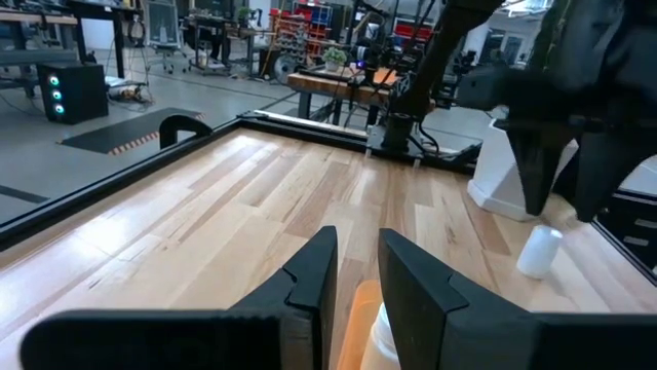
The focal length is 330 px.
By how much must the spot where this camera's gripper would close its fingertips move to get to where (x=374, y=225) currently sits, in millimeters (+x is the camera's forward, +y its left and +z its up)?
(365, -51, -34)

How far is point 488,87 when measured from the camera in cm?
23.2

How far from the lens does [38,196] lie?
74.50 inches

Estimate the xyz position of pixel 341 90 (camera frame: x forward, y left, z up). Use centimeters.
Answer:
(139.6, -4.3, 40.8)

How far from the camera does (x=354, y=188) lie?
1.891 ft

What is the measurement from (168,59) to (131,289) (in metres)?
5.45

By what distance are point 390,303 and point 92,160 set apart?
290.4 centimetres

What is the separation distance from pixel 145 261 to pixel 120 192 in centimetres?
16.6

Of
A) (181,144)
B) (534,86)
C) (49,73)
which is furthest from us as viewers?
(49,73)

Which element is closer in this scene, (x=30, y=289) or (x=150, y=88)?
(x=30, y=289)

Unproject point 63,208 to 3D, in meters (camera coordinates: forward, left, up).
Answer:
(0.390, 0.318, -0.024)

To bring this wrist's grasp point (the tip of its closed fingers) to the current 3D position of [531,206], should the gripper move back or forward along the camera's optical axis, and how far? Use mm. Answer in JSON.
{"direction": "forward", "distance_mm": 165}

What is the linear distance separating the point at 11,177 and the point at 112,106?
176.7cm

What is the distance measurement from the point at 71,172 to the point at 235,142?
215.2 centimetres

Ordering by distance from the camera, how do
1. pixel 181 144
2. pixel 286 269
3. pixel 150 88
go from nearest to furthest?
pixel 286 269 → pixel 181 144 → pixel 150 88

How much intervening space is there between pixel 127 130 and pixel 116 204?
3098mm

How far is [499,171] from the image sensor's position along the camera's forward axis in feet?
1.77

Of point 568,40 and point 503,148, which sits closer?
point 568,40

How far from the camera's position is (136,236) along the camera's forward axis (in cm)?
37.6

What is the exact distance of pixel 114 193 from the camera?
0.45m

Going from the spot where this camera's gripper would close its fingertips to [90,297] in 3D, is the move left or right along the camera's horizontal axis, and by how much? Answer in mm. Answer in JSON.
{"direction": "left", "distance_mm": 224}

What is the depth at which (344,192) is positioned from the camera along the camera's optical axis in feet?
1.83

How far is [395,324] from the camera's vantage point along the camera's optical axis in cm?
9.0

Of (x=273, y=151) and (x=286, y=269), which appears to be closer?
(x=286, y=269)

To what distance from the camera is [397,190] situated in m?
0.59

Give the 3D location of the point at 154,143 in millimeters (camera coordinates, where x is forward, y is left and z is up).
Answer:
(2827, 1510, 382)

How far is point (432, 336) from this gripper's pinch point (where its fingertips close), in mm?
45
